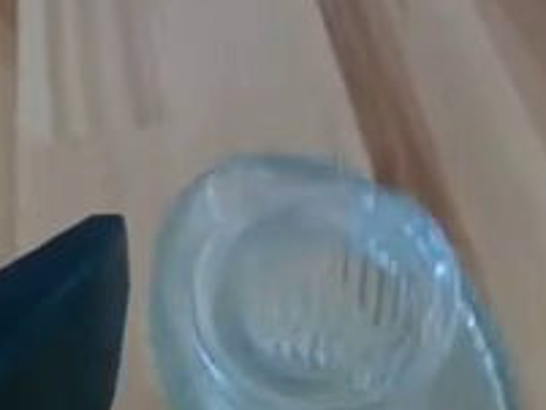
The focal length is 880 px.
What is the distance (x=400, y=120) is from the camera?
0.750 feet

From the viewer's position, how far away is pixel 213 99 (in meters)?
0.236

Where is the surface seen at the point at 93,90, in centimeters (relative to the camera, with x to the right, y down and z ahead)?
(-4.9, -3.2, 24.0)

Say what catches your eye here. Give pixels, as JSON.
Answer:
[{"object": "clear ribbed glass vase", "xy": [324, 370]}]

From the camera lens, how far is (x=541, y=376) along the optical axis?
0.617ft

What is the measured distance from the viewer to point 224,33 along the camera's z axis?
25.0 centimetres

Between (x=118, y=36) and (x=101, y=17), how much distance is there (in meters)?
0.010

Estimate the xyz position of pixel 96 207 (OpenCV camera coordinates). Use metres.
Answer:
(-0.043, 0.000, 0.218)

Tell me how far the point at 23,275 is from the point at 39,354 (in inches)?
0.46

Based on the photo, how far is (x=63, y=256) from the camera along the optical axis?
0.091 meters

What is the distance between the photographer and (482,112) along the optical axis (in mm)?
228

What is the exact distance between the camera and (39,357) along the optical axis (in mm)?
77

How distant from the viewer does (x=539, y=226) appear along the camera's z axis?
0.684 ft
